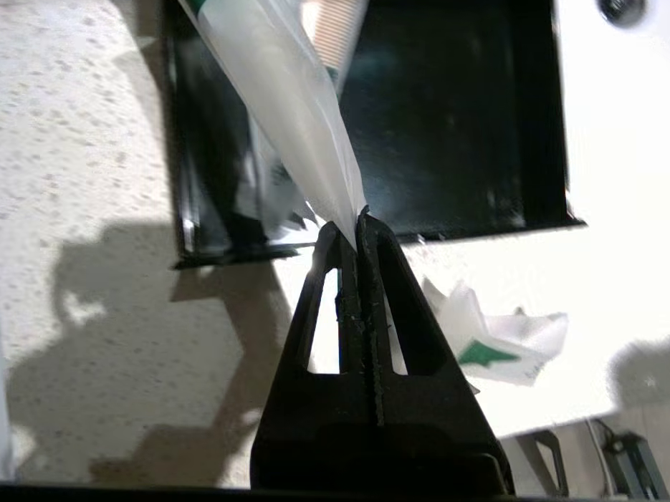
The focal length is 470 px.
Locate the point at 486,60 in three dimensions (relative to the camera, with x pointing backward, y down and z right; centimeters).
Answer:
(-28.1, -11.4, 9.0)

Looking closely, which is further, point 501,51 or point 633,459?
point 633,459

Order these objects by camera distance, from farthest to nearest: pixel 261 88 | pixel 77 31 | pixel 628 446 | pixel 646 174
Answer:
pixel 628 446, pixel 646 174, pixel 77 31, pixel 261 88

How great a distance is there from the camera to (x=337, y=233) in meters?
0.12

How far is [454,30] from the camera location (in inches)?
10.96

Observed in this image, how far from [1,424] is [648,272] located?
0.55 meters

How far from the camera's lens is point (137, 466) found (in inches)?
9.56

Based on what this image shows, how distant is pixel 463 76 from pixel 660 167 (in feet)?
0.51

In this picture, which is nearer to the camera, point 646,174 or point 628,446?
point 646,174

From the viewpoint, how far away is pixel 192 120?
251mm

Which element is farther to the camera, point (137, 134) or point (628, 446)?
point (628, 446)

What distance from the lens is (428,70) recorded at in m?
0.28

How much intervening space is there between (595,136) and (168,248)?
10.97 inches

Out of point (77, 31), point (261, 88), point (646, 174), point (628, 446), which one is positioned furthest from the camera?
point (628, 446)

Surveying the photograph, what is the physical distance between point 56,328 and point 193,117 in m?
0.14

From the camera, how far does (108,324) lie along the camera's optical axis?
0.799 ft

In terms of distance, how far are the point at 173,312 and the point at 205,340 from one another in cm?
2.3

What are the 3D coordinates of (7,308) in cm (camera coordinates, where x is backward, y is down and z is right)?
(-23.4, 3.0, -17.1)

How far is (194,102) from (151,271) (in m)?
0.10

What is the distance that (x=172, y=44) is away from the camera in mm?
246

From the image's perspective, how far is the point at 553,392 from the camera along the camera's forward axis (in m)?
0.29

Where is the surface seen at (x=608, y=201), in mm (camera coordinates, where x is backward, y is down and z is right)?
(-309, -32, 178)

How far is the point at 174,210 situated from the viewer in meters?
0.25
